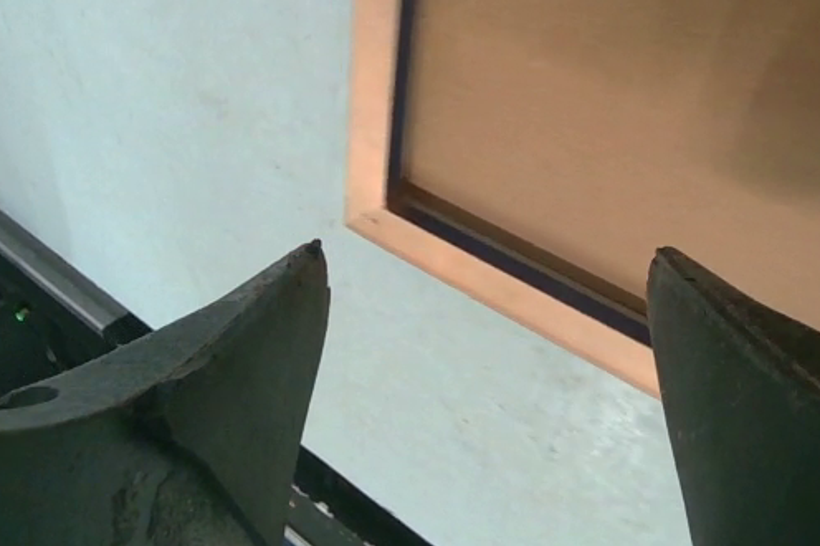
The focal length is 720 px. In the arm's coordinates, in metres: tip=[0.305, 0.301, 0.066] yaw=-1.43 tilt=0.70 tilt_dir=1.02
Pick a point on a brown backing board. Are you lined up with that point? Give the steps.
Brown backing board: at (779, 30)
Spot straight below the gripper: (593, 169)
Error right in the picture ≈ 0.040 m
Error up in the picture ≈ 0.043 m
Picture right, in the arm's axes = (cos(yaw), sin(yaw)) = (cos(-1.43), sin(-1.43)) = (0.140, -0.990)
Picture up, in the arm's axes = (-sin(yaw), cos(yaw)) = (0.990, 0.140)
Move = error right * picture right + error up * picture up = 0.040 * (0.140, -0.990) + 0.043 * (0.990, 0.140) = (0.048, -0.034) m
Target = tip + move = (0.305, 0.301) + (0.048, -0.034) = (0.353, 0.267) m
Length of the move = sqrt(0.048^2 + (-0.034)^2) = 0.059 m
Lined up (within 0.02 m)? 0.059 >= 0.02, so no
